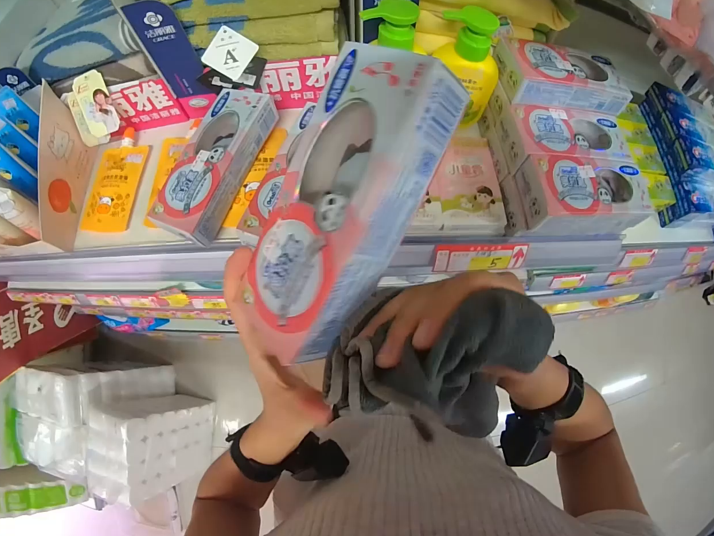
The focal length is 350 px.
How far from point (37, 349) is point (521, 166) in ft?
4.28

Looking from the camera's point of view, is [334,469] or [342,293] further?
[334,469]

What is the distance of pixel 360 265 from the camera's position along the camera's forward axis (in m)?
0.16

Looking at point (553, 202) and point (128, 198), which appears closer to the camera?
point (553, 202)

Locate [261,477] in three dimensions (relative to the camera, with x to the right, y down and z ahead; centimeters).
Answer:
(-7.6, 18.4, 26.2)

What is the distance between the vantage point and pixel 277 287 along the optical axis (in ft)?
0.57

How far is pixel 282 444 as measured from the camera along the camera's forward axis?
0.26 meters

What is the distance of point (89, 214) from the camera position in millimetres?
313

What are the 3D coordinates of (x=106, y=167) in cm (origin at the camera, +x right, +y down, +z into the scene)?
(-29.2, -12.0, 32.8)

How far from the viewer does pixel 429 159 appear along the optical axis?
0.15 meters

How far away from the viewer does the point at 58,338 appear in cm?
86.2

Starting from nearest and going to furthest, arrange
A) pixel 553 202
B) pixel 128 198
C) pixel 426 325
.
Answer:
pixel 426 325, pixel 553 202, pixel 128 198

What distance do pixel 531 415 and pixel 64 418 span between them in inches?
42.72

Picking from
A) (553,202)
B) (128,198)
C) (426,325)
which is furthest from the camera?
(128,198)

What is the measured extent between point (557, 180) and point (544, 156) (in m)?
0.02

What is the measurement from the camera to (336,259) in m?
0.15

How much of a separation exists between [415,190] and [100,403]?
3.790ft

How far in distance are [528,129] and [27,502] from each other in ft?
5.53

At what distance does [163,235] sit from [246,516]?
303mm

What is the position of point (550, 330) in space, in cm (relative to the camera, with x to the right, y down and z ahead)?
(8.7, 2.8, 13.9)

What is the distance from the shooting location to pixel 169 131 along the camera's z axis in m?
0.35

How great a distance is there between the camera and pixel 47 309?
2.683 ft
